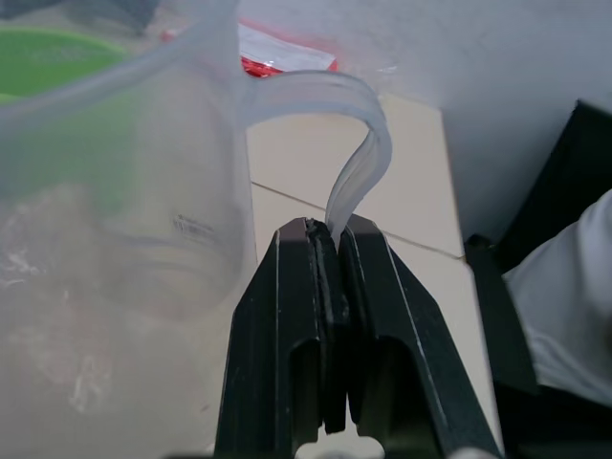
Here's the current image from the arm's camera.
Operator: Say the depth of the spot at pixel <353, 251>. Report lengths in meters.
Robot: The depth is 0.069 meters.
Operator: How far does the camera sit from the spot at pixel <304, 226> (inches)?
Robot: Estimated at 3.0 inches.
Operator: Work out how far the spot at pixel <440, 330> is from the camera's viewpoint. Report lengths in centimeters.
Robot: 6.1 centimeters from the camera.
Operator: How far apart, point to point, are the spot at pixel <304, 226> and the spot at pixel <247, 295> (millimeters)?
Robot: About 20 millimeters apart.
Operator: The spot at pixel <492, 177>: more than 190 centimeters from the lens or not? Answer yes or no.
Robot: no
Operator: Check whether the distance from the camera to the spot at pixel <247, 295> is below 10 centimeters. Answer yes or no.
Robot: yes
